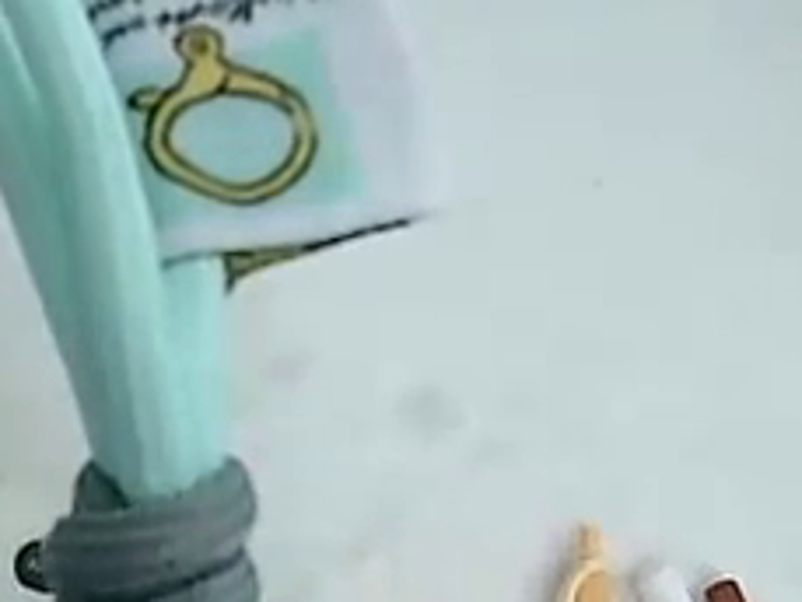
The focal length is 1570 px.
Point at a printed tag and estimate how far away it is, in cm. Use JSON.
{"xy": [250, 40], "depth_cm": 12.3}
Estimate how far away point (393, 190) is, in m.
0.12
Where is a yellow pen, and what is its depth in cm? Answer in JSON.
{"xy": [586, 600], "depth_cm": 41.1}
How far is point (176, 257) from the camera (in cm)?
12.4
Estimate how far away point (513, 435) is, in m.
0.44
